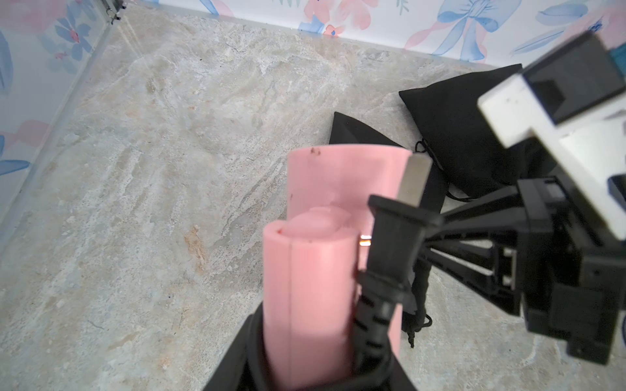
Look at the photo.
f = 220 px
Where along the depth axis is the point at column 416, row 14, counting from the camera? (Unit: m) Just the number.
0.427
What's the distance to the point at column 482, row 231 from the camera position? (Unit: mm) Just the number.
137
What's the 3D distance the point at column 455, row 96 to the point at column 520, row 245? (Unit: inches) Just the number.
12.1
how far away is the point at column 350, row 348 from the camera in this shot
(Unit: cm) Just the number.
7.0
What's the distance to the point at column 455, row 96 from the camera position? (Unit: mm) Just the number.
344
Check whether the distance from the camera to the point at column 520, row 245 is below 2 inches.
No
